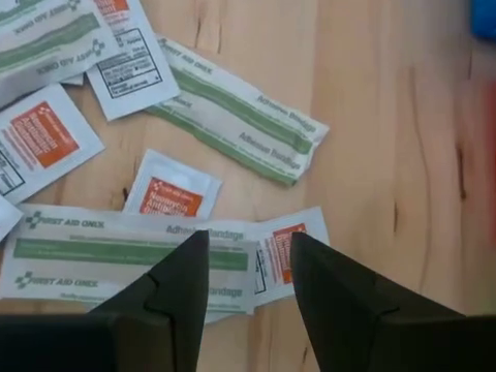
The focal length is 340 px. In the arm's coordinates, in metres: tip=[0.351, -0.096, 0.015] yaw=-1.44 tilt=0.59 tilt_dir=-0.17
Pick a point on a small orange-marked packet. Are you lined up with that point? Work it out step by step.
Small orange-marked packet: at (172, 191)
Spot straight below the gripper: (232, 245)
Error right in the image ~ -0.025 m
Error up in the image ~ 0.020 m
Image right, in the arm's axes = (cos(yaw), sin(yaw)) = (cos(-1.44), sin(-1.44)) = (0.130, -0.991)
Image up, in the arm's axes = (-sin(yaw), cos(yaw)) = (0.991, 0.130)
Move = error right * image right + error up * image up = -0.025 * (0.130, -0.991) + 0.020 * (0.991, 0.130) = (0.017, 0.027) m
Target = tip + move = (0.351, -0.096) + (0.017, 0.027) = (0.368, -0.069) m
Length of the move = sqrt(0.017**2 + 0.027**2) = 0.032 m
Lined up (within 0.02 m)? 0.032 >= 0.02, so no
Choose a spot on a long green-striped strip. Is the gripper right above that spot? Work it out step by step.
Long green-striped strip: at (125, 258)
Spot straight below the gripper: (232, 245)
Error right in the image ~ -0.041 m
Error up in the image ~ -0.006 m
Image right, in the arm's axes = (cos(yaw), sin(yaw)) = (cos(-1.44), sin(-1.44)) = (0.130, -0.991)
Image up, in the arm's axes = (-sin(yaw), cos(yaw)) = (0.991, 0.130)
Move = error right * image right + error up * image up = -0.041 * (0.130, -0.991) + (-0.006) * (0.991, 0.130) = (-0.011, 0.040) m
Target = tip + move = (0.351, -0.096) + (-0.011, 0.040) = (0.340, -0.056) m
Length of the move = sqrt((-0.011)**2 + 0.040**2) = 0.041 m
Lined up (within 0.02 m)? 0.041 >= 0.02, so no
